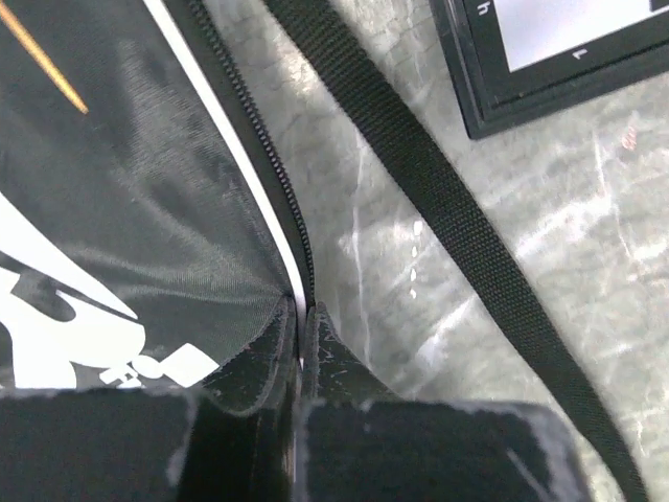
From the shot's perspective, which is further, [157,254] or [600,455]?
[600,455]

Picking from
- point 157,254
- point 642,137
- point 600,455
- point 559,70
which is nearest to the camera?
point 559,70

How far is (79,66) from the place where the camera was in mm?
149

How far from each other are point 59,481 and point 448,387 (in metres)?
0.195

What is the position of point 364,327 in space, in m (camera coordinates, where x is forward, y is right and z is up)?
(0.194, 0.013, -0.033)

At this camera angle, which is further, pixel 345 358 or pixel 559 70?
pixel 559 70

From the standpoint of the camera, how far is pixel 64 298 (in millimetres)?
193

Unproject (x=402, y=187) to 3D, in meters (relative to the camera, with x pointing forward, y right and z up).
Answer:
(0.163, 0.025, 0.023)

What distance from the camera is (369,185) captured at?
164 mm

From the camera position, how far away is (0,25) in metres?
0.144

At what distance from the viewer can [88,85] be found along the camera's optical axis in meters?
0.152

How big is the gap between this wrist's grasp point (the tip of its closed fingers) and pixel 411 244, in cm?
5.0

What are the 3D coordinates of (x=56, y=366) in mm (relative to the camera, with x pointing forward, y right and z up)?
(212, -133, -55)

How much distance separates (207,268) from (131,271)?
1.32 inches

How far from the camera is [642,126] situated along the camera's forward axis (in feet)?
0.489

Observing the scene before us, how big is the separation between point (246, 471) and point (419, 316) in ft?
0.466

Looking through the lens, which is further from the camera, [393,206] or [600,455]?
[600,455]

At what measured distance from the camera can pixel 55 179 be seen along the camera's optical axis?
0.169 meters

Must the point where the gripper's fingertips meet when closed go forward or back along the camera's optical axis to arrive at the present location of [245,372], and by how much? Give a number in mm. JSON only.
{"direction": "back", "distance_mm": 65}

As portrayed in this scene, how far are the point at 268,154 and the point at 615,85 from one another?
0.333 ft

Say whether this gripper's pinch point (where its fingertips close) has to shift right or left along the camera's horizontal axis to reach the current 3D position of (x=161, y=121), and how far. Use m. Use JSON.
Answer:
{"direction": "left", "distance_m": 0.051}

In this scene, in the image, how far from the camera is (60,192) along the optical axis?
0.171m

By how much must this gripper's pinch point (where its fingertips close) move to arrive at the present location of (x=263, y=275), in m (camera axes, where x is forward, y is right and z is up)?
(0.026, -0.018, 0.009)

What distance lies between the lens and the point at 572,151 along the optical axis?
0.506 ft

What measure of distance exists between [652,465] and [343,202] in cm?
20.1

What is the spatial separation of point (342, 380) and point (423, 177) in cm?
9.9

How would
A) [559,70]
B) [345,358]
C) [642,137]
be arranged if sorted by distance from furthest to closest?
[642,137] > [559,70] > [345,358]
